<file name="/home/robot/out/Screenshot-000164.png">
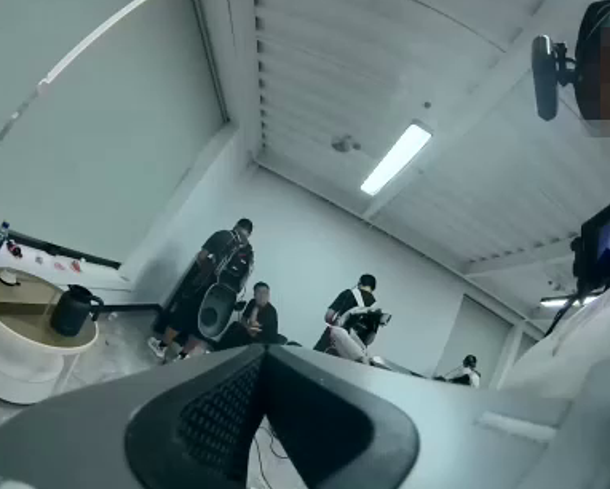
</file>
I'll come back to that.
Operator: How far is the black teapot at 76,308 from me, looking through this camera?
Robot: Approx. 0.67 metres.
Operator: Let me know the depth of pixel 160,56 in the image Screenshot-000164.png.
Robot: Approx. 1.26 metres.
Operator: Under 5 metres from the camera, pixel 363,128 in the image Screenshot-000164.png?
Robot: Yes.
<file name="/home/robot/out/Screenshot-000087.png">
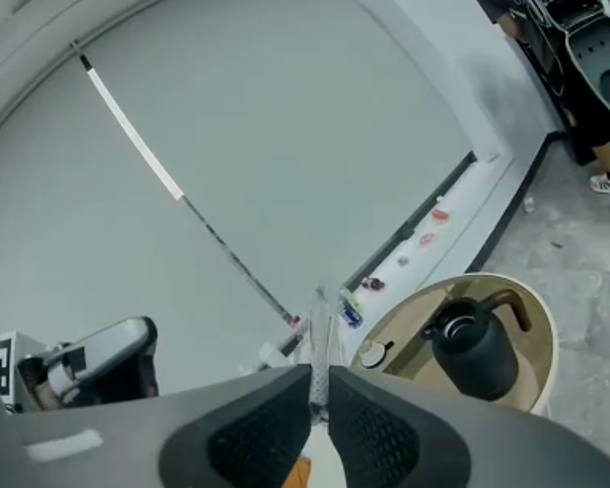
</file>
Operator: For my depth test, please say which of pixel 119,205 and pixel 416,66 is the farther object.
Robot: Pixel 416,66.
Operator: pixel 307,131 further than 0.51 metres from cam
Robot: Yes.
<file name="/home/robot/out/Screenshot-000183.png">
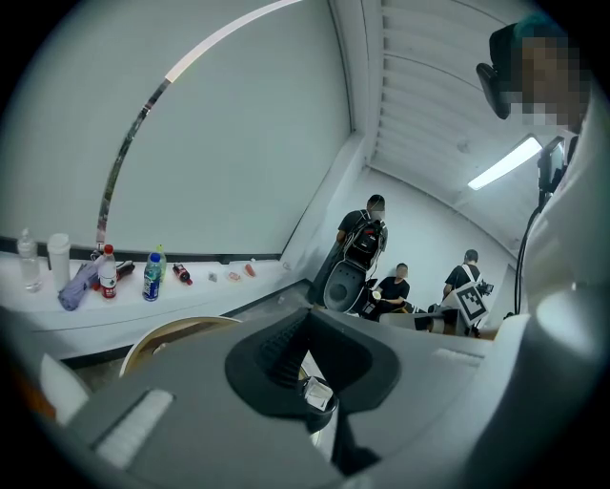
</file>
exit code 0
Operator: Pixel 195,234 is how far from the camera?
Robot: Approx. 0.70 metres.
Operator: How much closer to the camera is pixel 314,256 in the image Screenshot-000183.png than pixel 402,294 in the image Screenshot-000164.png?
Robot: 0.98 metres.
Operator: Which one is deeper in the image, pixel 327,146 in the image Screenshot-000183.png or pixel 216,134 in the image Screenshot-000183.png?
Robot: Pixel 327,146 in the image Screenshot-000183.png.
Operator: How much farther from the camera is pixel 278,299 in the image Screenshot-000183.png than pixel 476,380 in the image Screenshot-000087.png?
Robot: 1.39 metres.
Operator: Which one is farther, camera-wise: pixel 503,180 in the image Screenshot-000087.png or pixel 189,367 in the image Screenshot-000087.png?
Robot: Pixel 503,180 in the image Screenshot-000087.png.
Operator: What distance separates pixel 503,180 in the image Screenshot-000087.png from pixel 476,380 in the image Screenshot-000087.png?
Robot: Approx. 1.56 metres.
